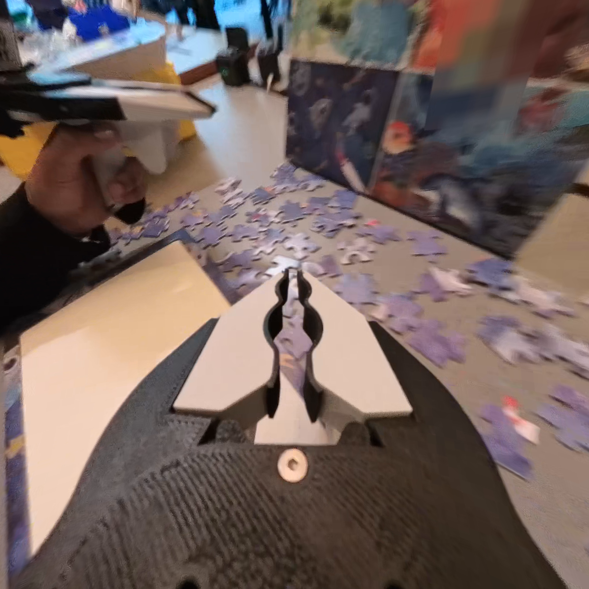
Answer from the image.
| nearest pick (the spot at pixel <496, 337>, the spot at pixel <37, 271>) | spot at pixel <496, 337> |
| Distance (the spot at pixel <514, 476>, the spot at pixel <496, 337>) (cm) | 8.5 |
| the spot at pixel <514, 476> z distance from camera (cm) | 13.7 |
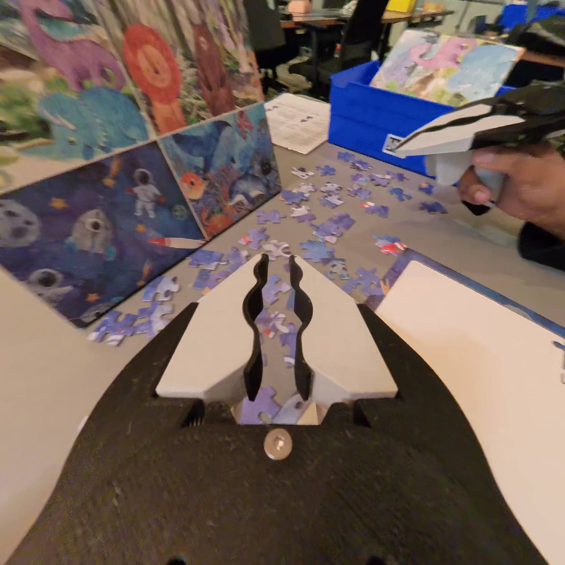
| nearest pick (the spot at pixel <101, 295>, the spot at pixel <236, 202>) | spot at pixel <101, 295> |
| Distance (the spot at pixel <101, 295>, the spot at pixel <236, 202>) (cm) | 17.8 |
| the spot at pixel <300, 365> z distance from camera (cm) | 7.8 |
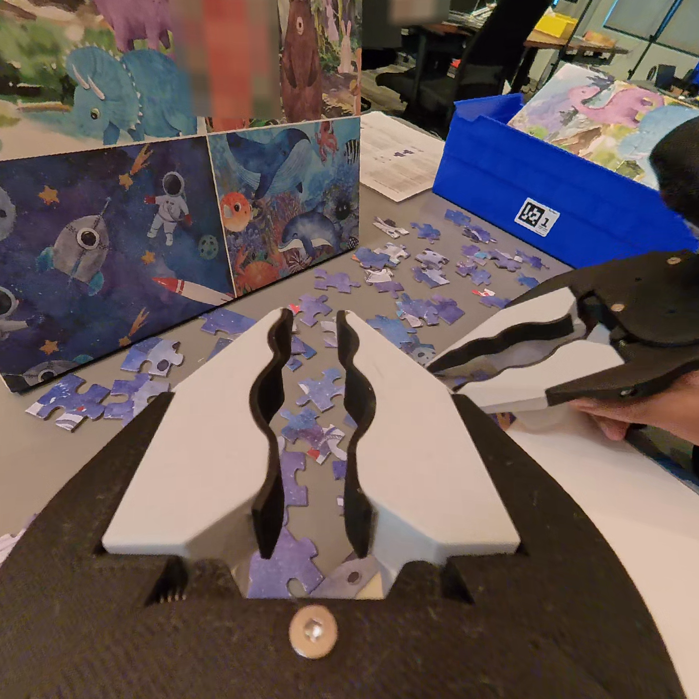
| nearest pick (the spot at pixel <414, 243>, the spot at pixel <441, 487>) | spot at pixel <441, 487> |
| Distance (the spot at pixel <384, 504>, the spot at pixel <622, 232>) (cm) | 48.2 |
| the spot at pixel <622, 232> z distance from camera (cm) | 44.1 |
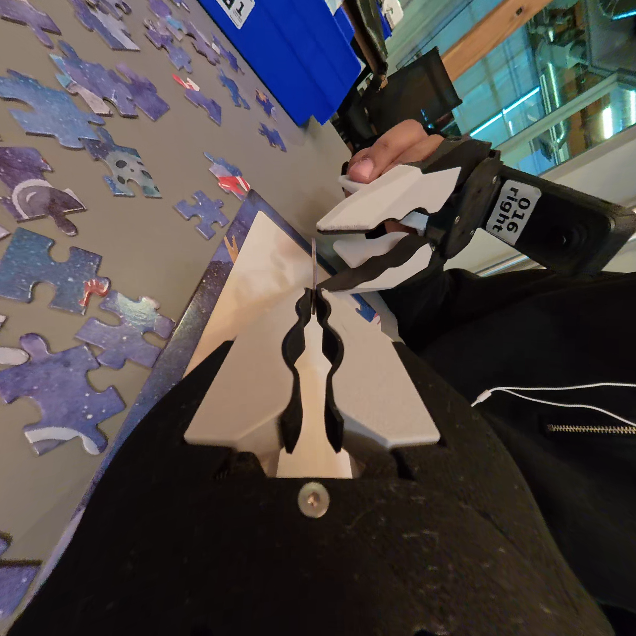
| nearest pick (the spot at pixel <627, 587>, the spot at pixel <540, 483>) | spot at pixel <627, 587> |
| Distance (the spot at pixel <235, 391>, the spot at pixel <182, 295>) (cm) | 9.6 |
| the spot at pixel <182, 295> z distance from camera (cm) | 15.0 |
